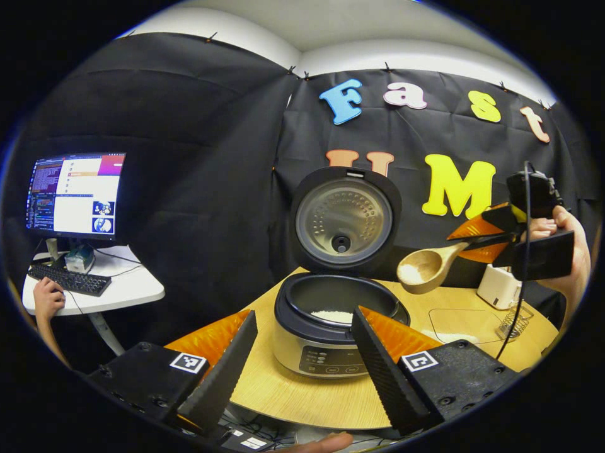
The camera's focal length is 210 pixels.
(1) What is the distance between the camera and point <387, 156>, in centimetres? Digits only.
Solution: 84.0
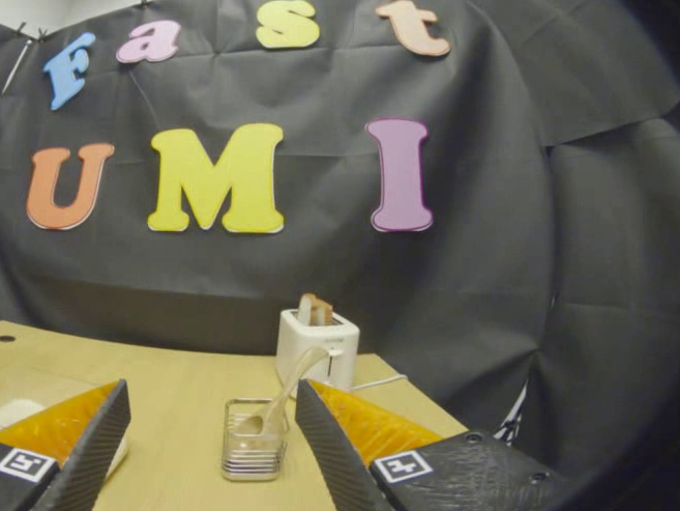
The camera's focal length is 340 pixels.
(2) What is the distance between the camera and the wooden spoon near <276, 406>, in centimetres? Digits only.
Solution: 37.2
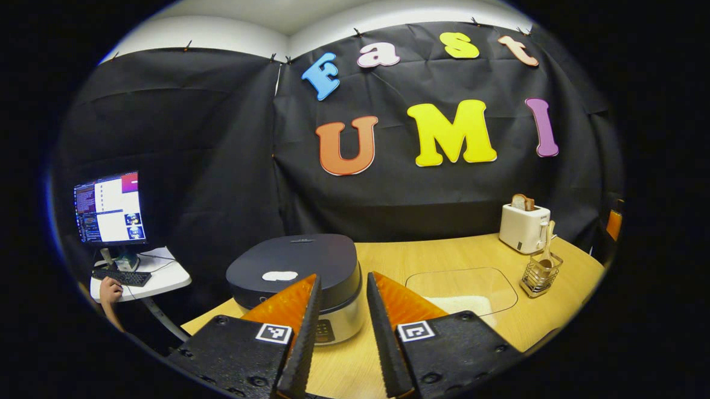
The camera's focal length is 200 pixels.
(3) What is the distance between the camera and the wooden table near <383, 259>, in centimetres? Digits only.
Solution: 65.3
